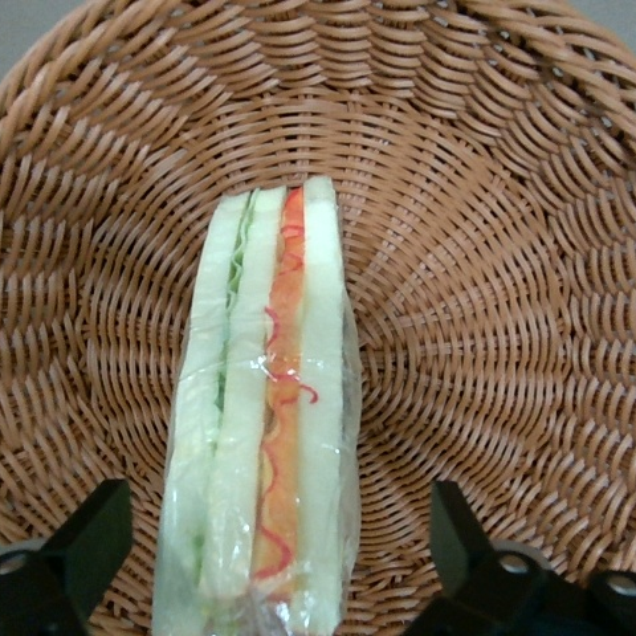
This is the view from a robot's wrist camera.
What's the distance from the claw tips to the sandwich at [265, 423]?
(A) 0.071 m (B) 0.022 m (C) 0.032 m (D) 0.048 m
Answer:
C
